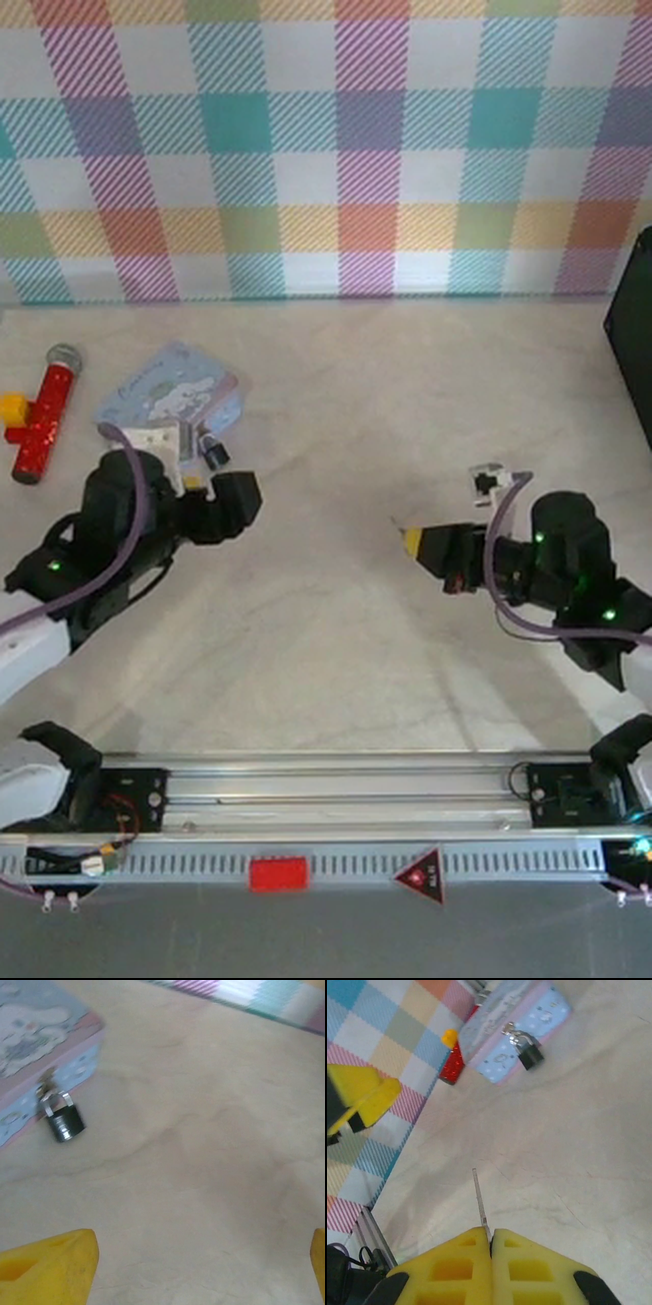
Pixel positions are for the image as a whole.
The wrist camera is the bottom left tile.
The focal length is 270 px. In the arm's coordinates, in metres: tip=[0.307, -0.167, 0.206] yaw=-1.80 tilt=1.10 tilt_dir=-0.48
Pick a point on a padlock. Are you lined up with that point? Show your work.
Padlock: at (64, 1120)
Where the gripper would land if it went straight down: (111, 1288)
Offset right in the image ≈ -0.076 m
Offset up in the image ≈ 0.139 m
Image right, in the arm's axes = (cos(yaw), sin(yaw)) = (cos(-1.80), sin(-1.80)) = (-0.227, -0.974)
Image up, in the arm's axes = (-sin(yaw), cos(yaw)) = (0.974, -0.227)
Move = offset right × image right + offset up × image up = -0.076 × (-0.227, -0.974) + 0.139 × (0.974, -0.227) = (0.153, 0.042) m
New position = tip + move = (0.307, -0.167) + (0.153, 0.042) = (0.460, -0.125) m
Distance to move = √(0.153² + 0.042²) = 0.159 m
Lined up (within 0.02 m)? 0.159 ≥ 0.02, so no
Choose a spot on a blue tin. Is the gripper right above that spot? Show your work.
Blue tin: at (30, 1068)
Where the gripper would land if it went straight down: (111, 1288)
Offset right in the image ≈ -0.105 m
Offset up in the image ≈ 0.147 m
Image right, in the arm's axes = (cos(yaw), sin(yaw)) = (cos(-1.80), sin(-1.80)) = (-0.227, -0.974)
Image up, in the arm's axes = (-sin(yaw), cos(yaw)) = (0.974, -0.227)
Move = offset right × image right + offset up × image up = -0.105 × (-0.227, -0.974) + 0.147 × (0.974, -0.227) = (0.167, 0.069) m
New position = tip + move = (0.307, -0.167) + (0.167, 0.069) = (0.474, -0.098) m
Distance to move = √(0.167² + 0.069²) = 0.181 m
Lined up (within 0.02 m)? 0.181 ≥ 0.02, so no
